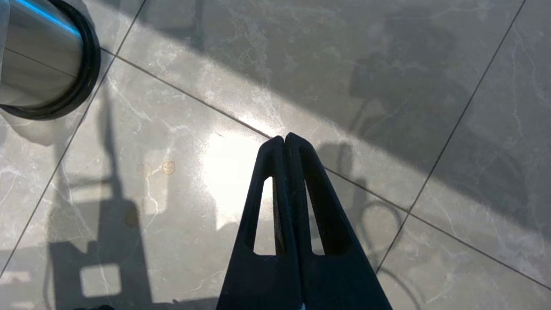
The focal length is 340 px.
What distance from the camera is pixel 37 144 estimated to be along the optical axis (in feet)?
1.962

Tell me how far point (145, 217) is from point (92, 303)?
0.603 feet

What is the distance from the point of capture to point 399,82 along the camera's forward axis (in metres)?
0.596

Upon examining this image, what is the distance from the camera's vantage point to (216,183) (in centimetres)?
59.6

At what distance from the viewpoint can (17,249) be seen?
1.942ft

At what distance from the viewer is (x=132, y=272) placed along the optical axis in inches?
23.28

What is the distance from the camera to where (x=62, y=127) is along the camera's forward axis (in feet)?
1.965

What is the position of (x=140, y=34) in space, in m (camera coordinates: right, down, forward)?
(-0.244, -0.216, 0.602)

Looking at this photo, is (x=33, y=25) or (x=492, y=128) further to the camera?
(x=492, y=128)

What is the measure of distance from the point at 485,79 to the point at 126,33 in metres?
0.632

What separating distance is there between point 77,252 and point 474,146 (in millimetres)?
722

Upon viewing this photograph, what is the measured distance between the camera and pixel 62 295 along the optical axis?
23.21 inches

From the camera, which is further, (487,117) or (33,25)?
(487,117)

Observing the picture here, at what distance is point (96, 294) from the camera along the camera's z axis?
0.590 meters

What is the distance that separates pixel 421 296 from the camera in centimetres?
58.6

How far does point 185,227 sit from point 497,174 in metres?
0.545

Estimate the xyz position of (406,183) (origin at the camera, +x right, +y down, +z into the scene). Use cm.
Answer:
(22.2, 4.9, 59.0)

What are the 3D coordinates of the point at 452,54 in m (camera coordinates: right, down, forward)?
(0.300, -0.171, 0.597)

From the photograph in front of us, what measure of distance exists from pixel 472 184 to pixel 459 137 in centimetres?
8.2

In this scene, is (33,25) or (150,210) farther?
(150,210)

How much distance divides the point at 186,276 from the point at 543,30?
0.746m
